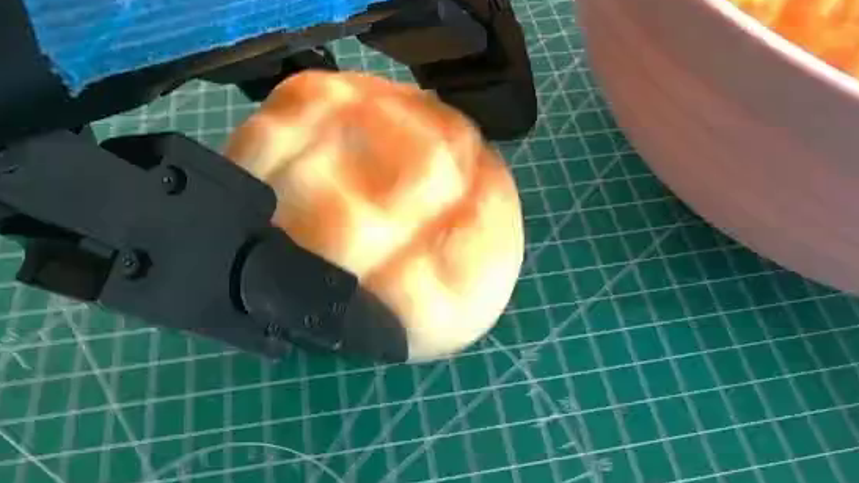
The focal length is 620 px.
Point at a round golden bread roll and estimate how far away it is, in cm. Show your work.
Pixel: (380, 207)
Edges: (286, 79), (503, 309)
Apparent span = sqrt((503 - 286)^2 + (309 - 79)^2) = 316 px
Real span ≈ 7.3 cm
Depth = focal length * real span / apparent span = 620 * 7.3 / 316 = 14.3 cm
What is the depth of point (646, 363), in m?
0.161
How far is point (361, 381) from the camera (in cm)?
15.7
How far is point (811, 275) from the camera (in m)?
0.133
